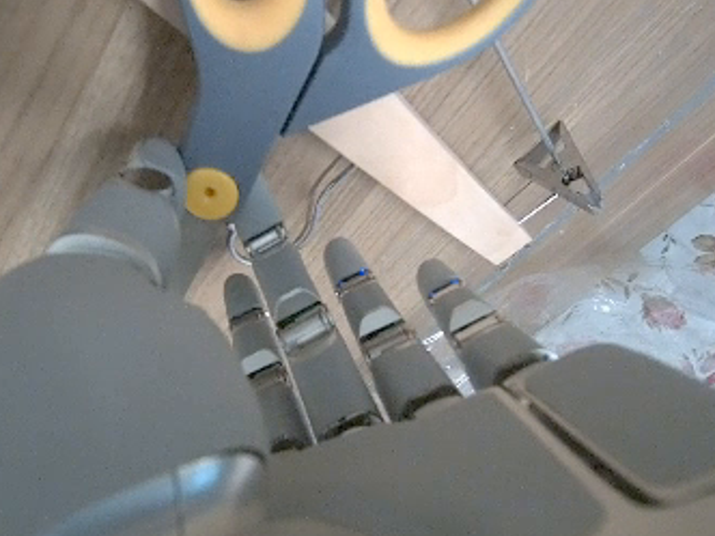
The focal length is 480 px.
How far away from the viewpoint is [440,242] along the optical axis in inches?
12.91

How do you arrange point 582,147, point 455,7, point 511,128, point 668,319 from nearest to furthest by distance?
point 455,7
point 511,128
point 582,147
point 668,319

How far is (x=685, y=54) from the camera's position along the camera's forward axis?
320 millimetres

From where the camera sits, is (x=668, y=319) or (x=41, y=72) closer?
(x=41, y=72)

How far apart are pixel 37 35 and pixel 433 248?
0.25m

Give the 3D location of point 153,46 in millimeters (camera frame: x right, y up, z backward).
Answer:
(-60, 59, -136)

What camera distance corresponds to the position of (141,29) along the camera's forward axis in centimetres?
13.1

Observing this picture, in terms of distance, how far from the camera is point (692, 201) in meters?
0.58

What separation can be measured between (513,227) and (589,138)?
7.1cm

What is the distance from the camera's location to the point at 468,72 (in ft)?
0.73

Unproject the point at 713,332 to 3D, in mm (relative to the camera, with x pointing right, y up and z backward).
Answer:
(380, -69, -586)

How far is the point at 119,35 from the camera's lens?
0.13m

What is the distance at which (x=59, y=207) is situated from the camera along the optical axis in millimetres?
152

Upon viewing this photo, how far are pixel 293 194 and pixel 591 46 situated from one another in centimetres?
16.1

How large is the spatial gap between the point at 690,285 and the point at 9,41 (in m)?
0.67

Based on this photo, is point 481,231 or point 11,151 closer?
point 11,151

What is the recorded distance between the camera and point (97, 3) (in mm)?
121

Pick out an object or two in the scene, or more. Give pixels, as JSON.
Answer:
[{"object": "grey-and-yellow scissors", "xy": [250, 44]}]
